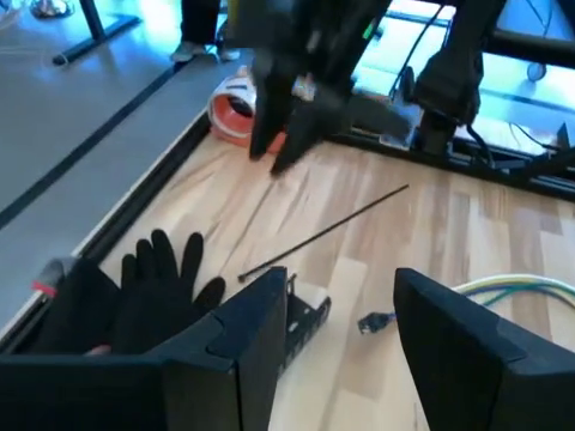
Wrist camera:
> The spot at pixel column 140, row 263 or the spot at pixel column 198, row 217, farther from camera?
spot at pixel column 198, row 217
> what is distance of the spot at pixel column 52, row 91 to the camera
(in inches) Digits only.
99.4
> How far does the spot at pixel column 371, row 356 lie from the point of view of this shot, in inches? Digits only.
16.6
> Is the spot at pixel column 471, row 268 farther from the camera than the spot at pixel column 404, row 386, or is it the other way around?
spot at pixel column 471, row 268
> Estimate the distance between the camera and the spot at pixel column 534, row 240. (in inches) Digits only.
21.2
